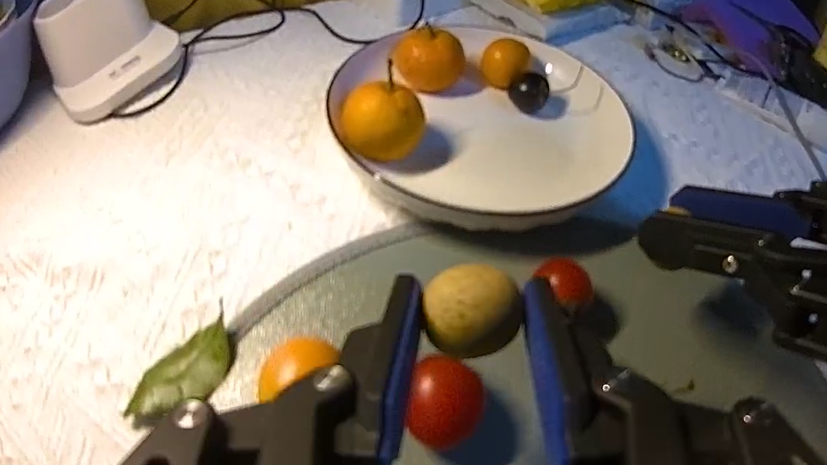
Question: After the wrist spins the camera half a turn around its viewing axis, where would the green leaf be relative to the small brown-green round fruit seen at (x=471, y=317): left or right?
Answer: right

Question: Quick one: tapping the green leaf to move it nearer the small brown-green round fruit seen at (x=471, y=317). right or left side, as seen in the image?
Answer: left

